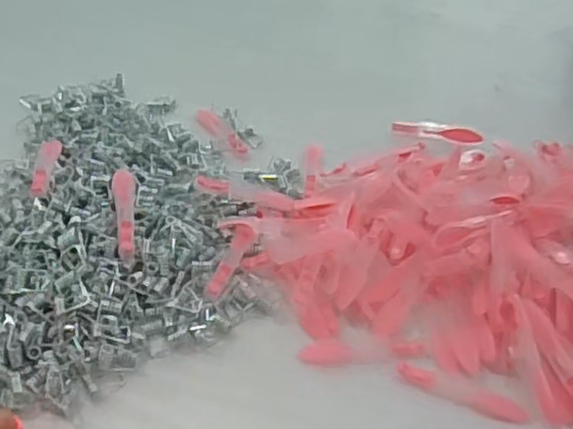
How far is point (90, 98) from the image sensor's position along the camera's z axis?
1.961 feet

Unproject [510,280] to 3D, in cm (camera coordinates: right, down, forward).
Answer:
(14.2, 4.2, 42.9)

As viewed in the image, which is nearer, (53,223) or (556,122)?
(53,223)

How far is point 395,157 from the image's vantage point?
0.527 meters

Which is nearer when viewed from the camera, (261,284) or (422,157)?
(261,284)

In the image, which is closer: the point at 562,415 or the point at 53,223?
the point at 562,415

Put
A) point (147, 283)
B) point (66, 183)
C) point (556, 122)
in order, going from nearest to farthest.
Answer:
1. point (147, 283)
2. point (66, 183)
3. point (556, 122)

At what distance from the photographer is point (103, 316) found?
0.405m

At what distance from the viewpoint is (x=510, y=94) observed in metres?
0.783

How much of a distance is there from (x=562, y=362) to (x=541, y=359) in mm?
12

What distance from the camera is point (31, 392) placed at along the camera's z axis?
375mm

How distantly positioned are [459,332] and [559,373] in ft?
0.197

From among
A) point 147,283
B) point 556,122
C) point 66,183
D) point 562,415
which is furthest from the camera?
point 556,122

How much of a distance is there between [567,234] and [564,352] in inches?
4.15

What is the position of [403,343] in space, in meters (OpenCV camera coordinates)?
(0.072, 0.080, 0.415)

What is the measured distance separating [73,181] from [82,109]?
11.5 centimetres

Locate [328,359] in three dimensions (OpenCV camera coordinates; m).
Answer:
(0.025, 0.089, 0.410)

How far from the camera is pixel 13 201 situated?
18.74 inches

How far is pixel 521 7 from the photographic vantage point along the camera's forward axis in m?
0.762

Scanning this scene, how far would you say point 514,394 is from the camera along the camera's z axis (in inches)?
15.52

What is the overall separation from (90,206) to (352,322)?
0.199m

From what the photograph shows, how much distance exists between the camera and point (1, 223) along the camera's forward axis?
455 mm

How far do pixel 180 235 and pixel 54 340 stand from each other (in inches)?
4.37
